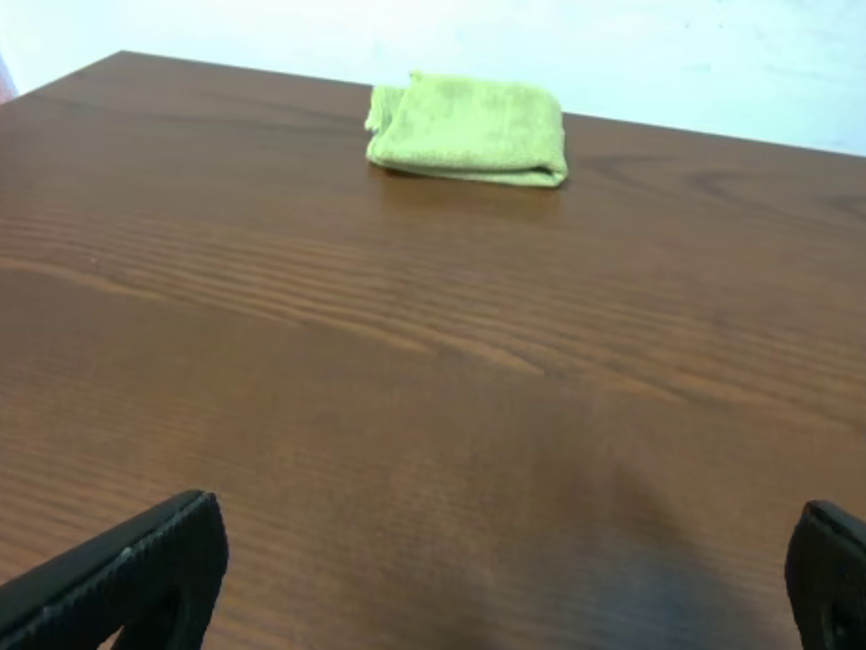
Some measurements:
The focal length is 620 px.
Seen from the camera, the lime-green cloth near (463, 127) lies at a depth of 47 cm.
To grasp the lime-green cloth, the jaws have to slide left.
